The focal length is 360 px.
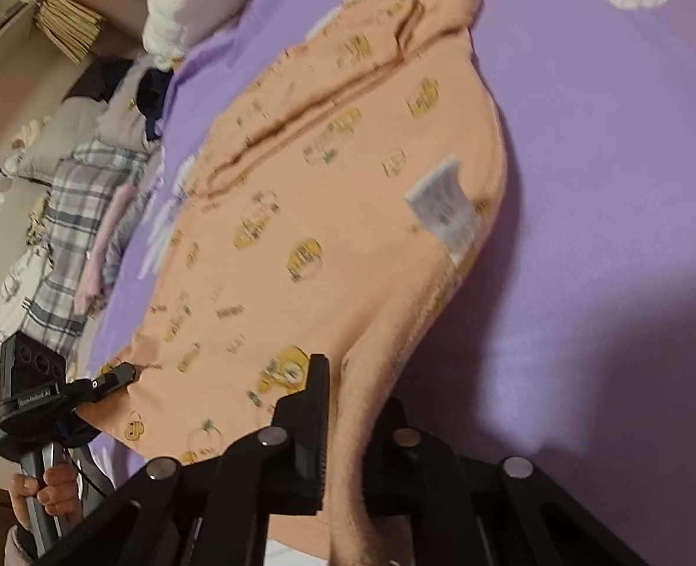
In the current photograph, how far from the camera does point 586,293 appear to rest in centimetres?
9.4

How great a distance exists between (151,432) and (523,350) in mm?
257

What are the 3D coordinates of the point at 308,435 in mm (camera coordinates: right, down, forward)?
(-9, 37, 81)

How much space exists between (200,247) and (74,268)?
76.9 centimetres

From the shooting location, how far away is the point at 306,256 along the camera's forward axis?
193 millimetres

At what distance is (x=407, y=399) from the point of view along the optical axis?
0.123 meters

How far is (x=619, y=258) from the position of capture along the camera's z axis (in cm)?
8.8

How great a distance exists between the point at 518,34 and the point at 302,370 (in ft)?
0.685

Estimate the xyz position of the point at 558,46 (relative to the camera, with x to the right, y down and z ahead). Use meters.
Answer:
(0.105, -0.115, 0.126)

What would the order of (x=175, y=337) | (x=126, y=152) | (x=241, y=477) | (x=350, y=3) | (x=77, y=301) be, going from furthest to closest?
(x=126, y=152) > (x=77, y=301) > (x=350, y=3) > (x=175, y=337) > (x=241, y=477)

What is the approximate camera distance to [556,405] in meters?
0.088

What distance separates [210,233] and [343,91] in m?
0.169

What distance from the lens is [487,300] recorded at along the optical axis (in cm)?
11.7

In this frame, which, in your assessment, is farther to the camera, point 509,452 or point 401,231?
point 401,231

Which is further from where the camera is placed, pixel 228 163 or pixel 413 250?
pixel 228 163

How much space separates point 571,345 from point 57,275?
1.095m

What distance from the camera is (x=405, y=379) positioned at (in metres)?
0.127

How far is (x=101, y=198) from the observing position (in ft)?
2.751

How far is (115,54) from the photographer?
1256mm

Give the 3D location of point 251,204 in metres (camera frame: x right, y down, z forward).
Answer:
(-0.075, -0.062, 0.271)

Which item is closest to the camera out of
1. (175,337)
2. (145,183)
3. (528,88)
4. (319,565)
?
(319,565)

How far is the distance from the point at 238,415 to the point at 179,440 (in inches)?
2.76

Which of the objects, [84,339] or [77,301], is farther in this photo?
[84,339]
